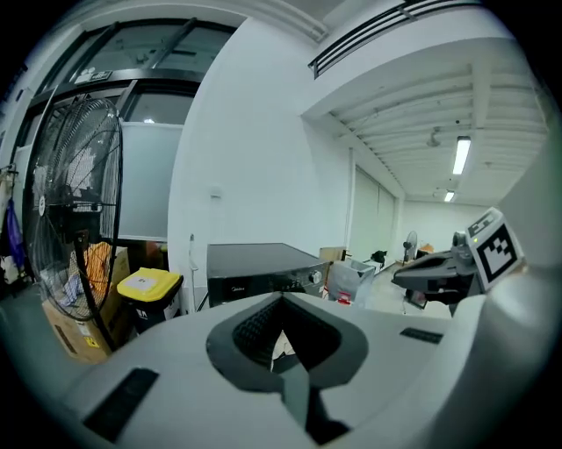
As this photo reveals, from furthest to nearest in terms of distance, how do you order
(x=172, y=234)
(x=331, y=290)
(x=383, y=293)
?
(x=383, y=293), (x=331, y=290), (x=172, y=234)

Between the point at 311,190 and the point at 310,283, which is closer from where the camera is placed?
the point at 310,283

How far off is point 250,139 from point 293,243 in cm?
116.6

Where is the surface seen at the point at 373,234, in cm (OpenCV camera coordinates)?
(243.7, 20.0, 299.8)

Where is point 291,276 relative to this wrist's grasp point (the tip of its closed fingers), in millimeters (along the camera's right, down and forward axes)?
(44, 162, 439)

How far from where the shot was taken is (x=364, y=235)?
2.726 meters

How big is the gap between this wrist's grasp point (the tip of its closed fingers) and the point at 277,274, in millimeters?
427

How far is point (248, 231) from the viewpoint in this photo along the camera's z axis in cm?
121.1

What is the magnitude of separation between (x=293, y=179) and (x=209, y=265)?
3.950 ft

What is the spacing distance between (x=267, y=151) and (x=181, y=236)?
109.6 centimetres

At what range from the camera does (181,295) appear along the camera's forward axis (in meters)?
0.890

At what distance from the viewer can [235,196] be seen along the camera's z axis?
3.664 feet

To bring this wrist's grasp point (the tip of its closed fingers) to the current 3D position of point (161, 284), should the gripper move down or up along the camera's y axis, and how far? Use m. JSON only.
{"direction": "down", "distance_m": 0.342}

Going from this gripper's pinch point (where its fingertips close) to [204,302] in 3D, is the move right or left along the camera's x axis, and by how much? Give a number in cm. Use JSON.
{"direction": "left", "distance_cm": 55.1}

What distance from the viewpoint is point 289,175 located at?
1.359m

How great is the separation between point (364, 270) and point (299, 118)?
2053 mm

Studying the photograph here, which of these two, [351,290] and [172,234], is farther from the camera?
[351,290]

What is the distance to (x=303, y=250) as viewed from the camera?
157.5 centimetres

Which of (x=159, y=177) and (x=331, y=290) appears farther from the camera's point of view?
(x=331, y=290)

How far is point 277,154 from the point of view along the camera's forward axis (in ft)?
4.135

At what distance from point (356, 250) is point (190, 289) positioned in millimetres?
2939

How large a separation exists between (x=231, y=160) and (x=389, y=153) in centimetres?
292.5

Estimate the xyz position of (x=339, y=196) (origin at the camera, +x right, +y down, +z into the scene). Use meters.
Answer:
(0.888, -0.443, 1.830)

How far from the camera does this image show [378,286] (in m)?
2.601

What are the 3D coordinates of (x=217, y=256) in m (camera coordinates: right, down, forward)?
(-0.309, 0.149, 0.622)

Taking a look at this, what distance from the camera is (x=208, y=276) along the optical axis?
41.1 centimetres

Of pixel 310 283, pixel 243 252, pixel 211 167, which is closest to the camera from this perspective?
pixel 310 283
